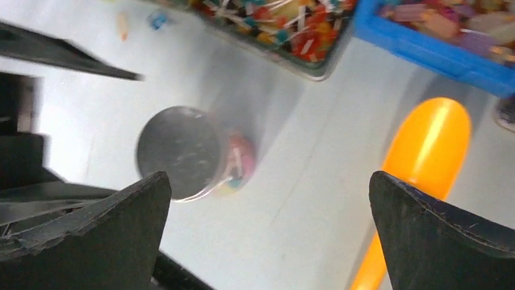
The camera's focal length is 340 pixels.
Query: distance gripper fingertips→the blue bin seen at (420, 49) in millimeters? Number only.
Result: 229
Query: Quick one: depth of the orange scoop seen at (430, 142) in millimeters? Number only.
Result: 296
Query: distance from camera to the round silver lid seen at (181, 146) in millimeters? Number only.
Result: 294
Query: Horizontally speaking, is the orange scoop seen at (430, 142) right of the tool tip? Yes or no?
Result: yes
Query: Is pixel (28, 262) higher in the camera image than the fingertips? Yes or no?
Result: no
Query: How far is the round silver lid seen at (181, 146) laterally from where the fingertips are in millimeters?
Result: 75 left
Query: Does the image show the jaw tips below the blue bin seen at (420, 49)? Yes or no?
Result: yes
